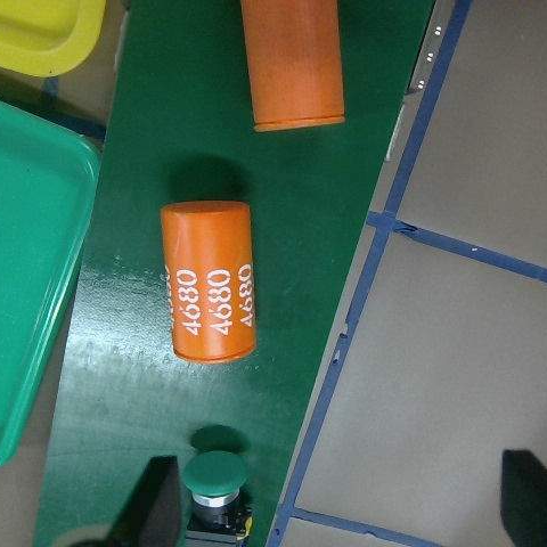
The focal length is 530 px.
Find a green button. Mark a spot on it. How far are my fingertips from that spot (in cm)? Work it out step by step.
Where the fingertips would meet: at (336, 464), depth ≈ 16.0 cm
Green button: at (215, 473), depth ≈ 31.7 cm
Ahead = object depth - fingertip depth = 31.7 - 16.0 = 15.7 cm
Right of the fingertips ≈ -6.1 cm
Down from the fingertips ≈ 6.2 cm
Total distance = √(ahead² + right² + down²) = √(15.7² + (-6.1)² + 6.2²) = 17.9 cm
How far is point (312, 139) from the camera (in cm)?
28.7
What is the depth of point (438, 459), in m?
0.424
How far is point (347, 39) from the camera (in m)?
0.275
